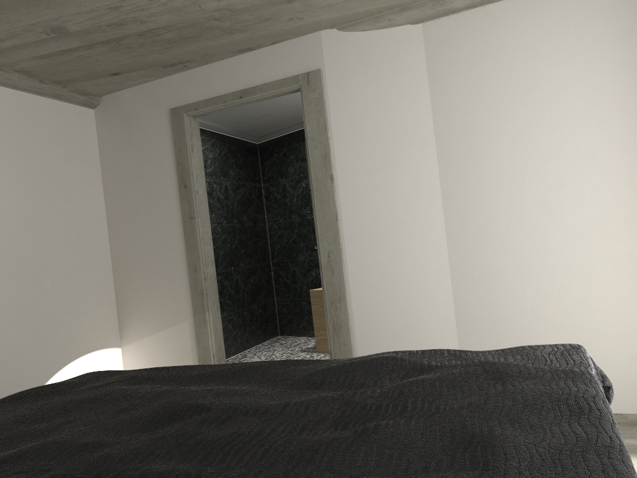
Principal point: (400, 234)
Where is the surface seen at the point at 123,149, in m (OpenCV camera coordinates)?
(-2.44, -0.75, 4.81)

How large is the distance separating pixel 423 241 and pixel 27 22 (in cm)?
282

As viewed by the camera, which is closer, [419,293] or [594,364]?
[594,364]

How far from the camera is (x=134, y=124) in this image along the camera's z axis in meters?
4.73

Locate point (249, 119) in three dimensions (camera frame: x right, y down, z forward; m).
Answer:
(-1.80, -1.38, 6.53)

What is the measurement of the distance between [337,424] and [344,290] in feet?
8.38

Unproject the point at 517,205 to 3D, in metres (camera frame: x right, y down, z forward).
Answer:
(0.77, -0.19, 3.56)

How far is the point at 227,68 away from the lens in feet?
14.1

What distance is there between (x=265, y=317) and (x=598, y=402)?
21.9ft

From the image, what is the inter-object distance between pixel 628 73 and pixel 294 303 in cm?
553

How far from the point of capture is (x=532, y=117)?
3495 millimetres

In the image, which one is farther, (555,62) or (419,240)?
(419,240)

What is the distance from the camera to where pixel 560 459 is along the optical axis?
1036 millimetres

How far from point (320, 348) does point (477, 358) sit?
4.62 meters

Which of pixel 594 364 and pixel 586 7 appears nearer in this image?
pixel 594 364

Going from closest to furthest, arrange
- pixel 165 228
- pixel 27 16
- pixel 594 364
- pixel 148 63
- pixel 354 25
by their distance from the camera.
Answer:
pixel 594 364
pixel 27 16
pixel 354 25
pixel 148 63
pixel 165 228

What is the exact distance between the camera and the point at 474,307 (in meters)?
3.71

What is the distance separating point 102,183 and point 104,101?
729mm

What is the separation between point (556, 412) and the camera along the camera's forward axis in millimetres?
1296

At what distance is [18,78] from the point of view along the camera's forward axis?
411cm

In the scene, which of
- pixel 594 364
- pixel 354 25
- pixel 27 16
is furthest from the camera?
pixel 354 25

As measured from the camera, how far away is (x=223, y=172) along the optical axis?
6894 millimetres

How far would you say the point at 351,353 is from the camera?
3950mm
